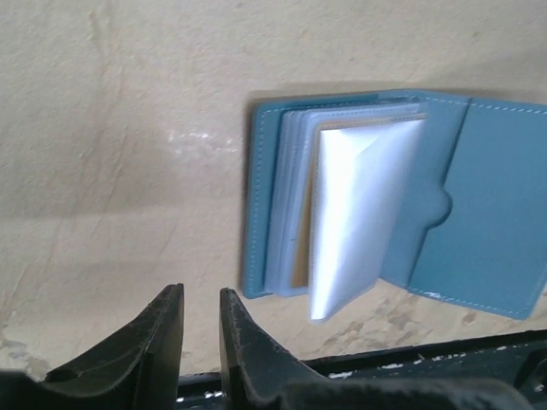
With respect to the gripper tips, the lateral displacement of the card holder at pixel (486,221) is 0.131 m to the right.
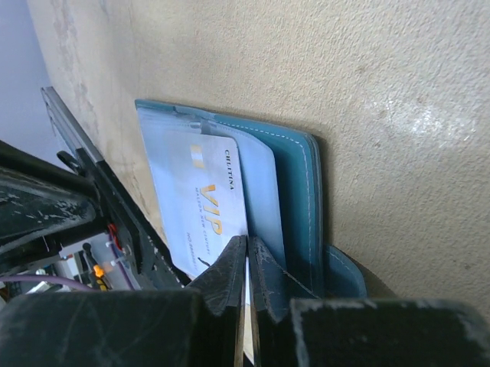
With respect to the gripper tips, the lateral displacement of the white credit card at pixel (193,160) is 0.027 m to the left.
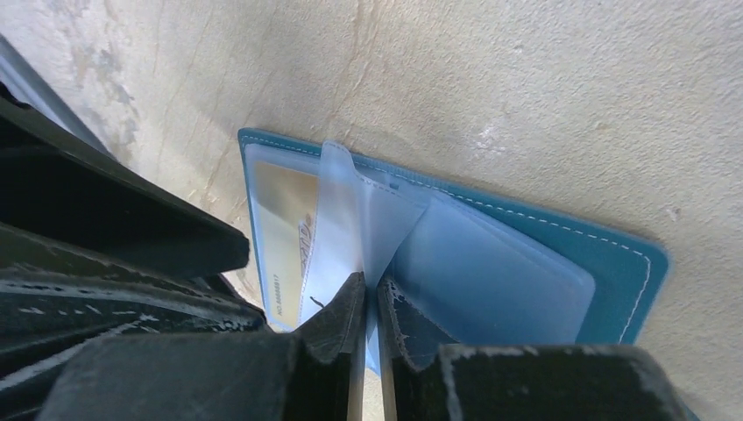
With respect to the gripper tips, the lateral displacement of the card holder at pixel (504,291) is 0.039 m to the right.
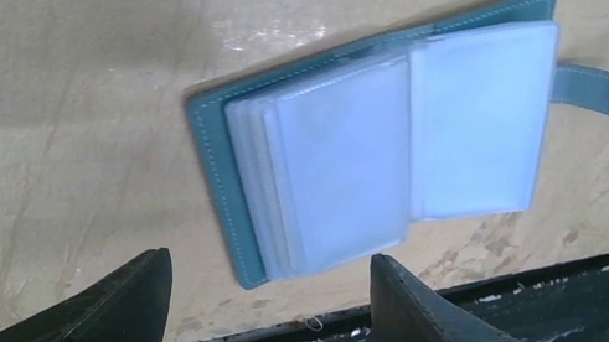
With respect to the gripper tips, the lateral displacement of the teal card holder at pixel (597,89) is 0.152 m to the right.
